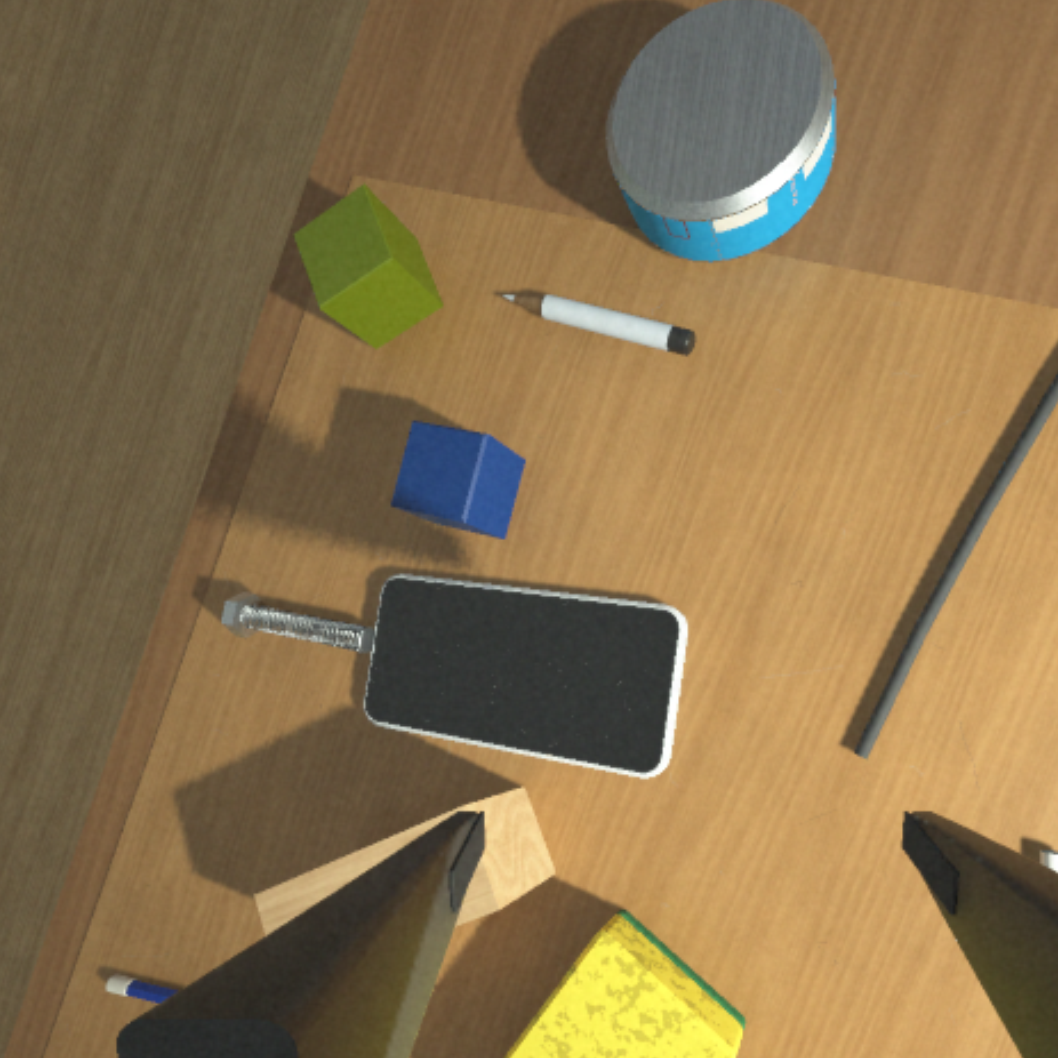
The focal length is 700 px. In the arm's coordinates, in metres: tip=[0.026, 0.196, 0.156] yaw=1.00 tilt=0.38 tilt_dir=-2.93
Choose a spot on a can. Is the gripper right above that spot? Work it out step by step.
Can: at (725, 129)
Going straight down, the gripper lands at: (756, 768)
Offset right in the image ≈ -0.003 m
Offset up in the image ≈ 0.232 m
Image right, in the arm's axes = (cos(yaw), sin(yaw)) = (cos(1.00), sin(1.00)) = (0.540, 0.841)
Image up, in the arm's axes = (-sin(yaw), cos(yaw)) = (-0.841, 0.540)
Move = offset right × image right + offset up × image up = -0.003 × (0.540, 0.841) + 0.232 × (-0.841, 0.540) = (-0.197, 0.123) m
New position = tip + move = (0.026, 0.196) + (-0.197, 0.123) = (-0.171, 0.319) m
Length of the move = √((-0.197)² + 0.123²) = 0.232 m
Lined up (within 0.02 m)? 0.232 ≥ 0.02, so no
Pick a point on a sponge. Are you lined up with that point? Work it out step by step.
Sponge: at (615, 1045)
Going straight down, the gripper lands at: (756, 768)
Offset right in the image ≈ -0.048 m
Offset up in the image ≈ -0.094 m
Image right, in the arm's axes = (cos(yaw), sin(yaw)) = (cos(1.00), sin(1.00)) = (0.540, 0.841)
Image up, in the arm's axes = (-sin(yaw), cos(yaw)) = (-0.841, 0.540)
Move = offset right × image right + offset up × image up = -0.048 × (0.540, 0.841) + (-0.094) × (-0.841, 0.540) = (0.053, -0.091) m
New position = tip + move = (0.026, 0.196) + (0.053, -0.091) = (0.079, 0.105) m
Length of the move = √(0.053² + (-0.091)²) = 0.105 m
Lined up (within 0.02 m)? 0.105 ≥ 0.02, so no
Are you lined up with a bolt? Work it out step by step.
Bolt: at (259, 615)
Going straight down, the gripper lands at: (756, 768)
Offset right in the image ≈ -0.226 m
Offset up in the image ≈ 0.065 m
Image right, in the arm's axes = (cos(yaw), sin(yaw)) = (cos(1.00), sin(1.00)) = (0.540, 0.841)
Image up, in the arm's axes = (-sin(yaw), cos(yaw)) = (-0.841, 0.540)
Move = offset right × image right + offset up × image up = -0.226 × (0.540, 0.841) + 0.065 × (-0.841, 0.540) = (-0.177, -0.155) m
New position = tip + move = (0.026, 0.196) + (-0.177, -0.155) = (-0.151, 0.041) m
Length of the move = √((-0.177)² + (-0.155)²) = 0.235 m
Lined up (within 0.02 m)? 0.235 ≥ 0.02, so no
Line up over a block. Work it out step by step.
Block: at (458, 478)
Going straight down, the gripper lands at: (756, 768)
Offset right in the image ≈ -0.109 m
Offset up in the image ≈ 0.113 m
Image right, in the arm's axes = (cos(yaw), sin(yaw)) = (cos(1.00), sin(1.00)) = (0.540, 0.841)
Image up, in the arm's axes = (-sin(yaw), cos(yaw)) = (-0.841, 0.540)
Move = offset right × image right + offset up × image up = -0.109 × (0.540, 0.841) + 0.113 × (-0.841, 0.540) = (-0.154, -0.031) m
New position = tip + move = (0.026, 0.196) + (-0.154, -0.031) = (-0.128, 0.165) m
Length of the move = √((-0.154)² + (-0.031)²) = 0.157 m
Lined up already (within 0.02 m)? 0.157 ≥ 0.02, so no
